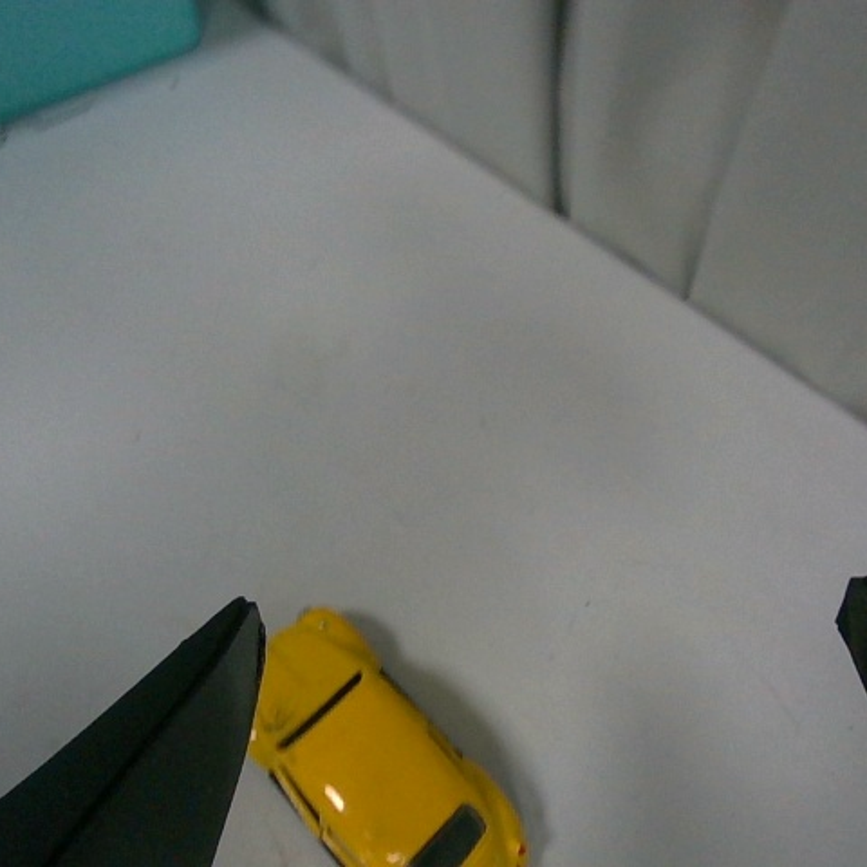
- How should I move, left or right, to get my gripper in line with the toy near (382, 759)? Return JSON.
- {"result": "left"}
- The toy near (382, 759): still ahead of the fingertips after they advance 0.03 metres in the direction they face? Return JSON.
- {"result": true}
